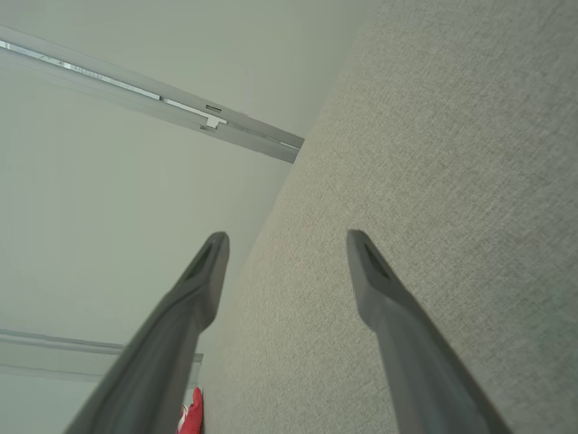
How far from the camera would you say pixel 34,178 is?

68.9 cm.

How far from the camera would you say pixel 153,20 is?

55.1 cm.

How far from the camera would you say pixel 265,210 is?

84.9 cm.

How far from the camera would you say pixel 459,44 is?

18.9 cm.

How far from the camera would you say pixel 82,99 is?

60.7 cm.

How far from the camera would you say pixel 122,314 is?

102.0 cm.

